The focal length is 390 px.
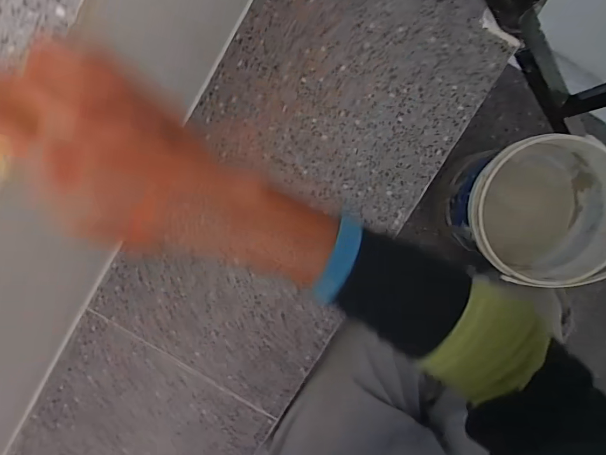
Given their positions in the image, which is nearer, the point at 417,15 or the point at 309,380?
the point at 417,15

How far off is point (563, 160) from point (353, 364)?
0.391m

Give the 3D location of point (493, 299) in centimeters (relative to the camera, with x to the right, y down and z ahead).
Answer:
(11.6, 4.4, 23.8)

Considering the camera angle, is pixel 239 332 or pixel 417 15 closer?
pixel 417 15

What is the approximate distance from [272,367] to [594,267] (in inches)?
16.42

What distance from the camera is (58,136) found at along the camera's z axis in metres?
0.179

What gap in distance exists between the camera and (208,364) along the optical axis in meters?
0.491

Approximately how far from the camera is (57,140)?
178 millimetres

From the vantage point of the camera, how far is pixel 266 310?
47.7cm

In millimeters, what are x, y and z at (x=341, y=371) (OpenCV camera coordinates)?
(46, 173, 474)

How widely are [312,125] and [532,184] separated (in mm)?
377

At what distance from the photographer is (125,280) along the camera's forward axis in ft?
1.589

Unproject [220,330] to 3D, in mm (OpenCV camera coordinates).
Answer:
(-103, 127, 485)

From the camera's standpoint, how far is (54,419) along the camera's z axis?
1.681 ft

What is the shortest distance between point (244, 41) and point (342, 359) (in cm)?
38.6

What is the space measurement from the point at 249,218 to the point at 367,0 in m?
0.274

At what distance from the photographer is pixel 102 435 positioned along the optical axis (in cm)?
51.2

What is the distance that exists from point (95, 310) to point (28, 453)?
0.224 m

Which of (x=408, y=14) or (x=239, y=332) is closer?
(x=408, y=14)

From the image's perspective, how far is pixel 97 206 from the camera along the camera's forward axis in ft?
0.627

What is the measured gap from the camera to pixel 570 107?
0.508m
